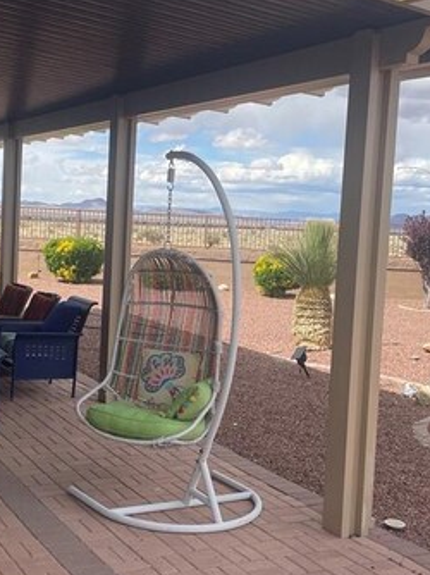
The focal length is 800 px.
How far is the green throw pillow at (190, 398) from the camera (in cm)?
416.4
